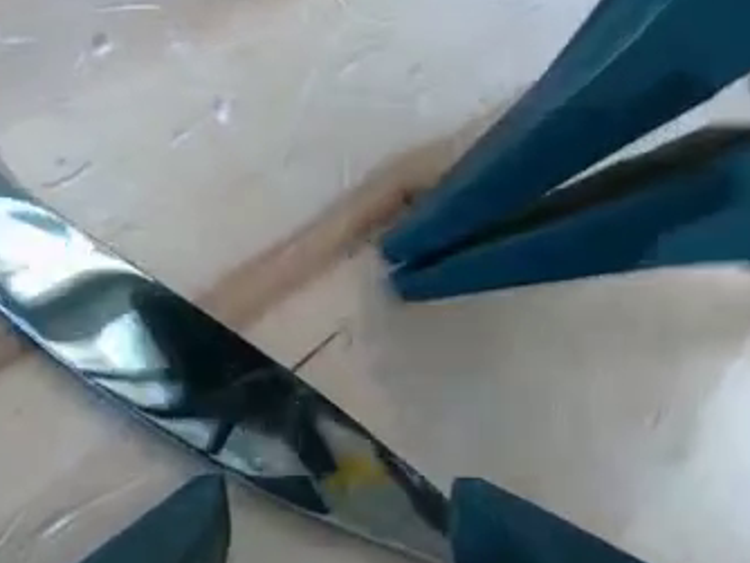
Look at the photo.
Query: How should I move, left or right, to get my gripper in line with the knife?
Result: left
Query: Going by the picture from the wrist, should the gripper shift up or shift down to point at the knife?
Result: up
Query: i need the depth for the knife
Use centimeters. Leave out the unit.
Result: 10.4
